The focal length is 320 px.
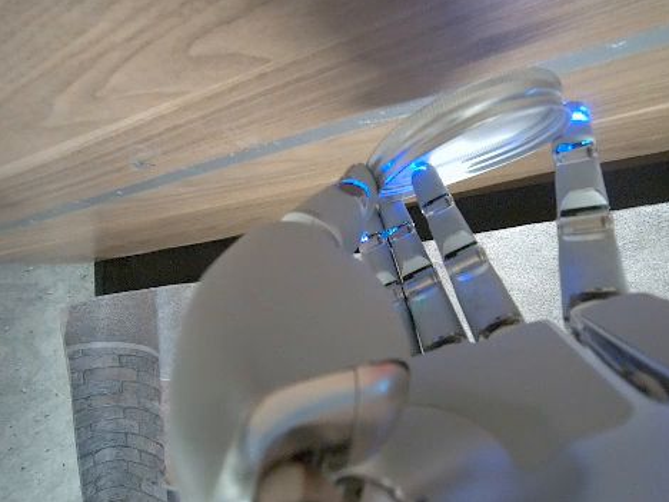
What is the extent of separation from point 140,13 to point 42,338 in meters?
0.863

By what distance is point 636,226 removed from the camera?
30.7 centimetres

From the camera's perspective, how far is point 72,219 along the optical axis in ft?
1.471

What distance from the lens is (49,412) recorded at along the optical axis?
0.747m

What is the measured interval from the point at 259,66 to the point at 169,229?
0.416 m

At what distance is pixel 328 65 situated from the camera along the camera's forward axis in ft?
0.581

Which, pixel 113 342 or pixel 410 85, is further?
pixel 113 342

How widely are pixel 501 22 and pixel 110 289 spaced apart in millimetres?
877

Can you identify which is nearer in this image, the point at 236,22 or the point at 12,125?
the point at 236,22

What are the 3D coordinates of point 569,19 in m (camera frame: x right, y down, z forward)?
(0.115, -0.104, 0.148)

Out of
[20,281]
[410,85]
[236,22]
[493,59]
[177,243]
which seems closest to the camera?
[236,22]

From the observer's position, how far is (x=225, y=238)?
2.042 ft

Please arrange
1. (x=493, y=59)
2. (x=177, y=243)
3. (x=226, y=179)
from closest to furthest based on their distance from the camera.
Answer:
(x=493, y=59)
(x=226, y=179)
(x=177, y=243)

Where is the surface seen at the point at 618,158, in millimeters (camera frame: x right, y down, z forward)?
(318, -96, 328)

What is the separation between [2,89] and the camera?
19.3 cm

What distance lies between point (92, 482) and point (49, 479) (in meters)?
0.176

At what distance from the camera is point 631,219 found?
0.309 meters

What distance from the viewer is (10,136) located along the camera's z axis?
0.788ft

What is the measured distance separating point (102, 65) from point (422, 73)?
16.8cm

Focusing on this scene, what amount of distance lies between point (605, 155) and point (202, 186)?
43.2 centimetres

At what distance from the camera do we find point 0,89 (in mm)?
193

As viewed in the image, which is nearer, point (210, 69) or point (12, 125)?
point (210, 69)

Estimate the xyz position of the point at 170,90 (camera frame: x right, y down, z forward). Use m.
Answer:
(-0.093, -0.084, 0.197)
